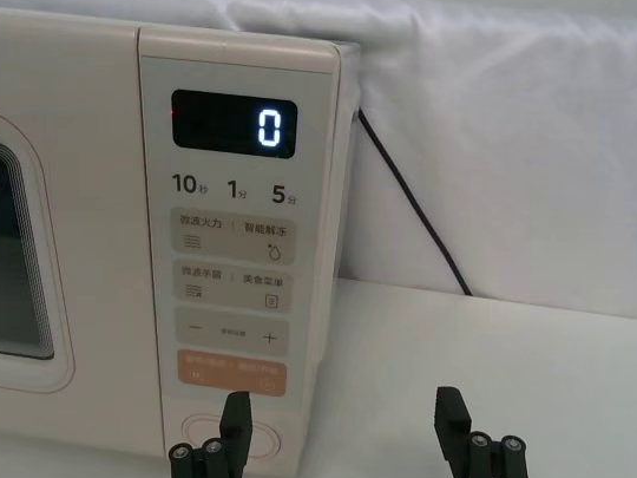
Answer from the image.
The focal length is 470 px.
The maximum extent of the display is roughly 2.0 inches.
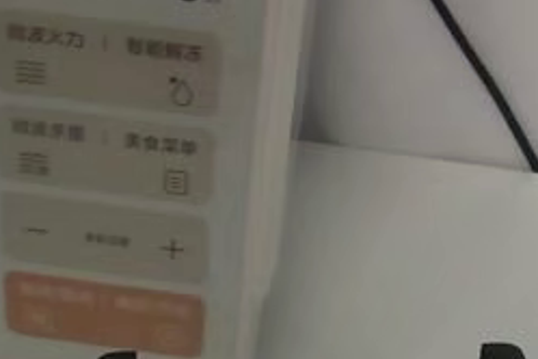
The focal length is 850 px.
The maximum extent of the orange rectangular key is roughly 2.3 inches.
